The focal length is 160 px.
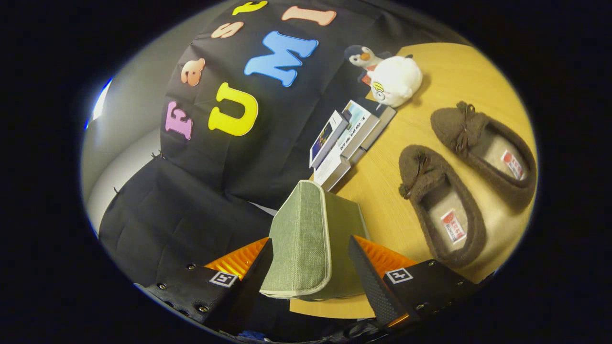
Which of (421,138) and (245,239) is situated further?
(245,239)

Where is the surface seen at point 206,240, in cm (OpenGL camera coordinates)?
(-62.2, -42.5, -71.4)

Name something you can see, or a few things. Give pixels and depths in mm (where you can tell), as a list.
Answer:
- wooden counter (459, 67)
- green fabric storage box (306, 239): 212 mm

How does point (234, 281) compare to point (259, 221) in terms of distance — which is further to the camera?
point (259, 221)

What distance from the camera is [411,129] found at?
1.001 feet

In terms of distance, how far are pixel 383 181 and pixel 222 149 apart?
0.97 meters

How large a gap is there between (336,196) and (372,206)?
0.305 feet

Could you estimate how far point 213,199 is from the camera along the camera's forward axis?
0.94m

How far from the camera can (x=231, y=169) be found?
1007 millimetres

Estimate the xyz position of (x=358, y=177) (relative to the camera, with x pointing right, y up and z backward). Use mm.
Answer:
(143, 0, -449)

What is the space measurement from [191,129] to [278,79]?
71.0 centimetres

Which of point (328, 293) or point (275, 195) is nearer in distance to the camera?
point (328, 293)

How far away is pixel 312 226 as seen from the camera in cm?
23.4

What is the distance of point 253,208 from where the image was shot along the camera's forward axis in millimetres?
1071

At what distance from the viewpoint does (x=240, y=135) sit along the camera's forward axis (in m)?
0.85

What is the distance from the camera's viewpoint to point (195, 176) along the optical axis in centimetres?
101.0

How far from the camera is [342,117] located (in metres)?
0.51

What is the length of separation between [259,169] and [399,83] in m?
0.94
